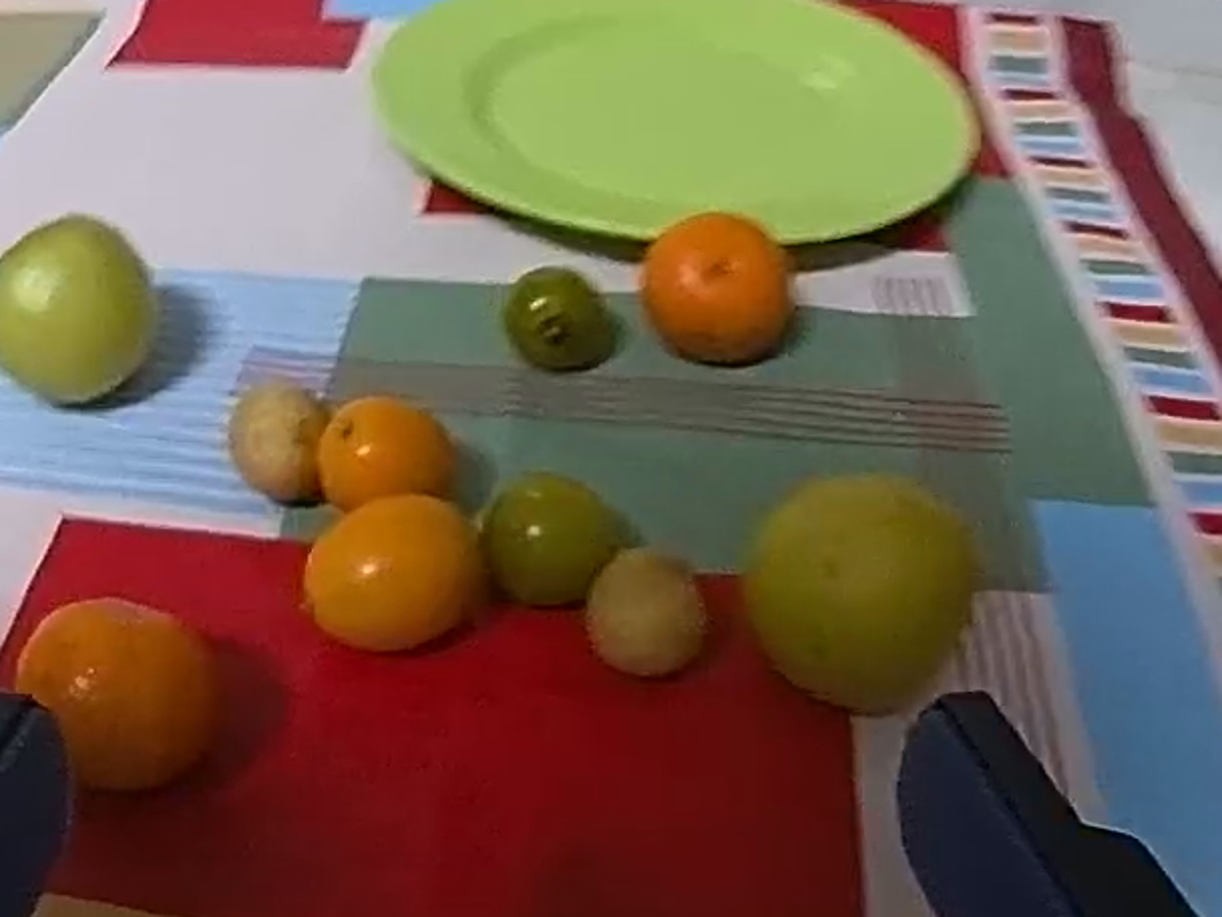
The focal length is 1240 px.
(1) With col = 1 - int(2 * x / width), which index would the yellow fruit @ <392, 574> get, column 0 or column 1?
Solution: column 1
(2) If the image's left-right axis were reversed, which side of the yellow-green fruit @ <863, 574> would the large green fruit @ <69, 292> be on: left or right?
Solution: right
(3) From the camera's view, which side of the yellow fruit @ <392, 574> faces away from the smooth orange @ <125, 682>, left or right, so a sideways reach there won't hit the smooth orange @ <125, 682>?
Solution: right
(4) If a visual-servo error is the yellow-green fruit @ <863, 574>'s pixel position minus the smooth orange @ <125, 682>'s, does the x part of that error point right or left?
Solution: right
